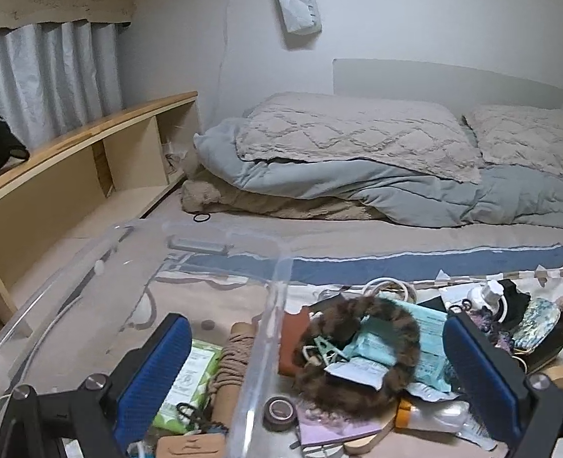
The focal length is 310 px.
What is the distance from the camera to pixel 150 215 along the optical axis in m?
0.879

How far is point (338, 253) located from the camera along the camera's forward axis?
2.158 ft

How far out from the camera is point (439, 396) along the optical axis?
27.8cm

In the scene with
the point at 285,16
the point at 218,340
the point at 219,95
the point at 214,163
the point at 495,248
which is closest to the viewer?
the point at 218,340

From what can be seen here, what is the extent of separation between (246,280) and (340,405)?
31.0cm

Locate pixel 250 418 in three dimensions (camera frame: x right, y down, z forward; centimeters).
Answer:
(-2.3, 12.2, 17.2)

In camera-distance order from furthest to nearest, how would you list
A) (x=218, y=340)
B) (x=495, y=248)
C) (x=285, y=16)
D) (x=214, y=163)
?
(x=285, y=16) → (x=214, y=163) → (x=495, y=248) → (x=218, y=340)

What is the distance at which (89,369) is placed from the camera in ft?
1.224

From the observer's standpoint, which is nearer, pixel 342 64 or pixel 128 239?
pixel 128 239

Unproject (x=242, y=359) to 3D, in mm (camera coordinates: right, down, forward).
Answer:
(-51, 160, 354)

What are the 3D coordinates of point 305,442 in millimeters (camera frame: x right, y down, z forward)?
(21, 242, 288)

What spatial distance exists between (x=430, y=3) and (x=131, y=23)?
4.030ft

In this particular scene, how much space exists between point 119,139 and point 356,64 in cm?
88.8

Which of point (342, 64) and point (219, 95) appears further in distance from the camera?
point (219, 95)

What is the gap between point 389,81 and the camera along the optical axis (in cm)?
100.6

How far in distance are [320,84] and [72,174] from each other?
3.055ft

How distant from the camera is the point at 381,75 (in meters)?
1.002

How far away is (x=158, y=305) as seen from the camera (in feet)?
1.694

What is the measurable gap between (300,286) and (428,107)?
0.713 meters

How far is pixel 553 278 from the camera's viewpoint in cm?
42.7

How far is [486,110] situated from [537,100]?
40.6 cm

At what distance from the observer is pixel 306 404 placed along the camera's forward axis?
324 millimetres

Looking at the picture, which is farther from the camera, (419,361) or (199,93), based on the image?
(199,93)
